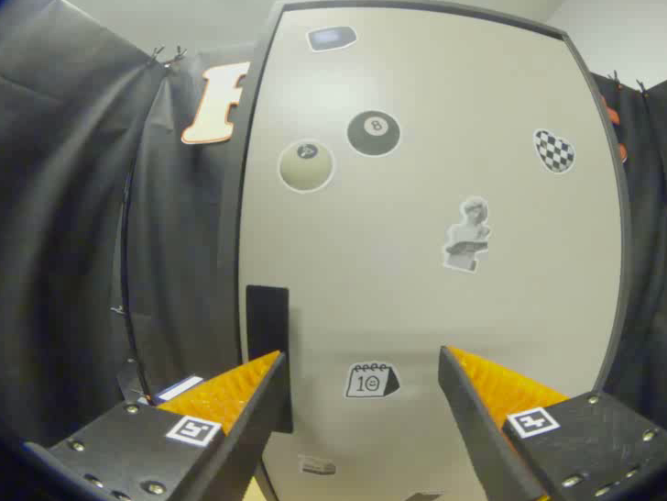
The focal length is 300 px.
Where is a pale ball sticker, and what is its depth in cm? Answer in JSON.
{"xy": [306, 166], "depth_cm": 18.5}
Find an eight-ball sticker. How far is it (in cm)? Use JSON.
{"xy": [373, 133], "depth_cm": 18.6}
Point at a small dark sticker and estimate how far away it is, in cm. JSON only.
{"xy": [332, 38], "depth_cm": 19.4}
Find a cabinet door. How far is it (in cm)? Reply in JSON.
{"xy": [430, 260], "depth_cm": 17.9}
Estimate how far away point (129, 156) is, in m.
0.48
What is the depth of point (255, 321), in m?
0.16
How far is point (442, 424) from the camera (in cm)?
16.8
